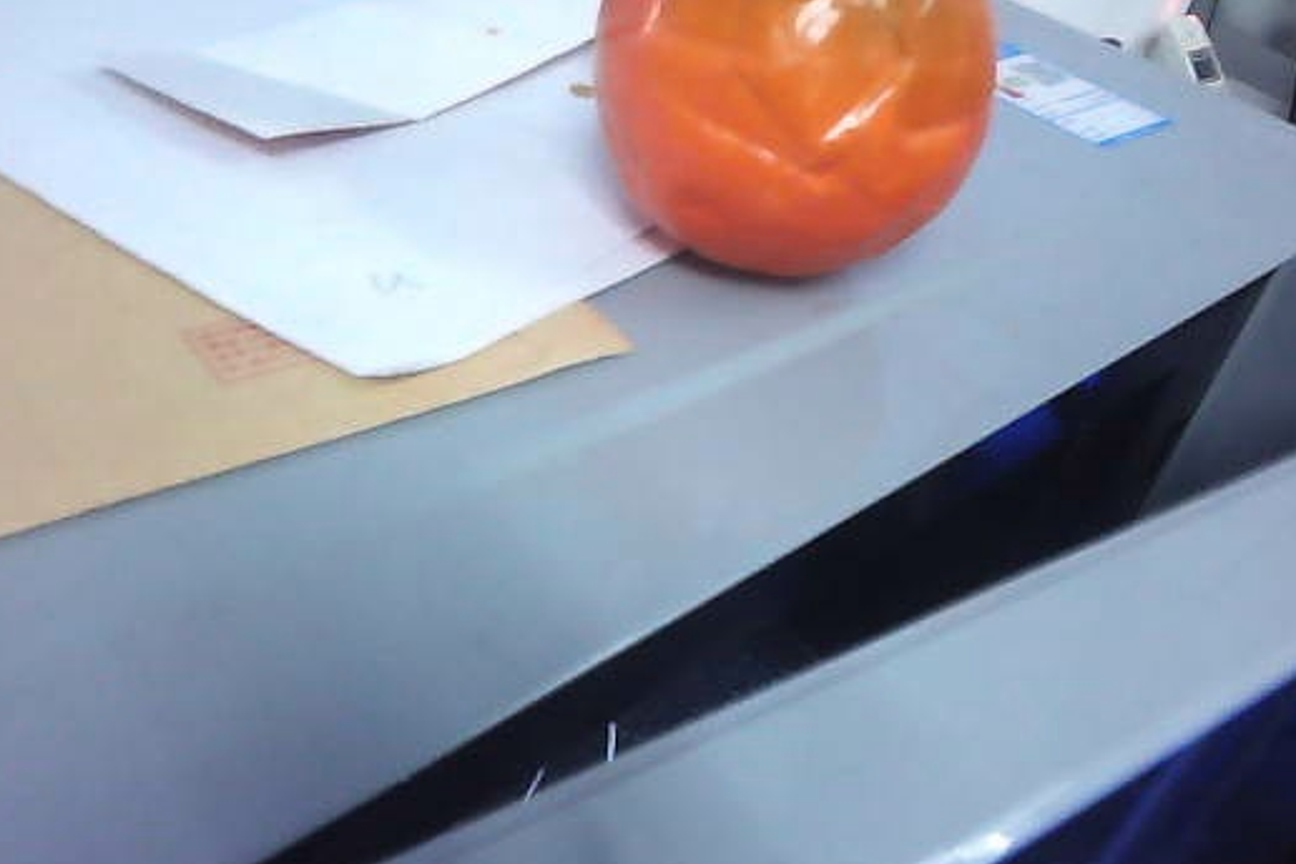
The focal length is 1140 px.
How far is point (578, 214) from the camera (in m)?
0.235
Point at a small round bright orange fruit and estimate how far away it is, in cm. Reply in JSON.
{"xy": [789, 61], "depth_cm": 18.6}
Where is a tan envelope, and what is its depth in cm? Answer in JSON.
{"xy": [59, 365], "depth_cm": 17.1}
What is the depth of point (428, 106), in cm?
25.9
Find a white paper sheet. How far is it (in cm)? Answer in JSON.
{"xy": [335, 167], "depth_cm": 23.2}
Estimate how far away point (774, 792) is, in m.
0.134
